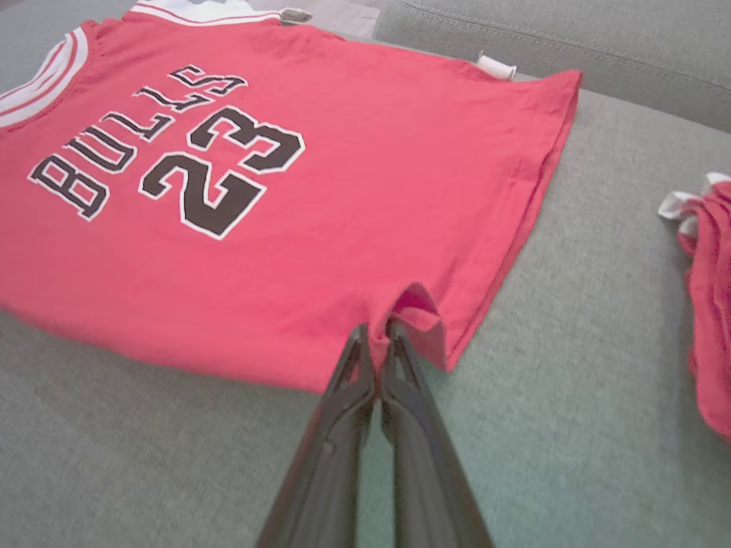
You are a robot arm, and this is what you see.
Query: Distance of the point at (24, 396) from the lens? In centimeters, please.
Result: 18.0 cm
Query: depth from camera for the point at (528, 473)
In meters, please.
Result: 0.144 m
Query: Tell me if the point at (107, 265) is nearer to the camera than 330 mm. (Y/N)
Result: Y
